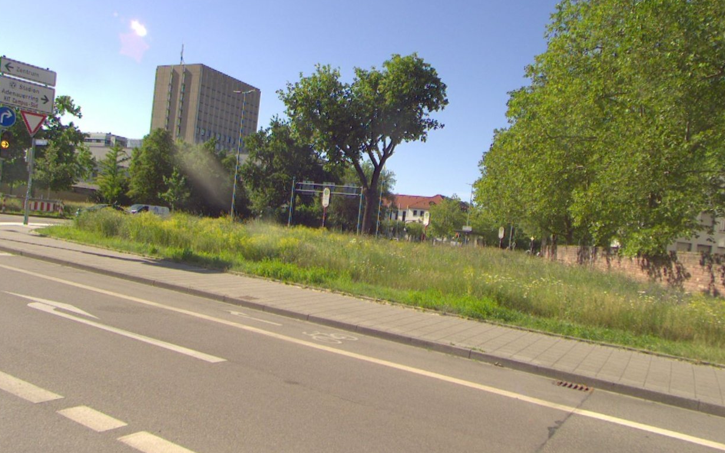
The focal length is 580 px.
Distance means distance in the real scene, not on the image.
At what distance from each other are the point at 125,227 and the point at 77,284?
9.06 metres

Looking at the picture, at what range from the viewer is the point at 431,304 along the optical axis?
12520 mm

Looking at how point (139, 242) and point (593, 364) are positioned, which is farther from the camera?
point (139, 242)

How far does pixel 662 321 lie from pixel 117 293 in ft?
36.1

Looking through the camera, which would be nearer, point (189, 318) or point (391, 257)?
point (189, 318)

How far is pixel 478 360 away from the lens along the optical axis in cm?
887

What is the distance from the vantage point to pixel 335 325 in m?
10.1

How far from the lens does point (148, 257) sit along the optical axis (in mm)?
16484

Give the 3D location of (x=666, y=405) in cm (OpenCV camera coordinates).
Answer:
(392, 223, 767)

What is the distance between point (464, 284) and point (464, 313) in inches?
84.2

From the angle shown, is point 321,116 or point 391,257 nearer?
point 391,257

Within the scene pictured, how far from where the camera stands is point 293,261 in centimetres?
1651

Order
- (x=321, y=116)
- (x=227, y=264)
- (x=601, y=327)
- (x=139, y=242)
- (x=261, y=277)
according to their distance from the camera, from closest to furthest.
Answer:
1. (x=601, y=327)
2. (x=261, y=277)
3. (x=227, y=264)
4. (x=139, y=242)
5. (x=321, y=116)

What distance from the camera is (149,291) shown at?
11617mm

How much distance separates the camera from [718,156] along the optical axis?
1053 inches

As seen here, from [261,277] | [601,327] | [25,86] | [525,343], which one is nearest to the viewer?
[525,343]

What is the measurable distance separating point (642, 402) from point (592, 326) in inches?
194

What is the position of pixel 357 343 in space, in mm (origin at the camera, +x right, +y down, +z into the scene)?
(-90, 1752, 8969)

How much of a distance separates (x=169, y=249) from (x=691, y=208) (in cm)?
2490

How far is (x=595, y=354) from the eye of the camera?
993 centimetres

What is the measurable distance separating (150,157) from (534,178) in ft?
166

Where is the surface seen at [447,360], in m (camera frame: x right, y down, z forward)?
(1.24, 1.90, 8.60)

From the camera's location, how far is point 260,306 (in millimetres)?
10888
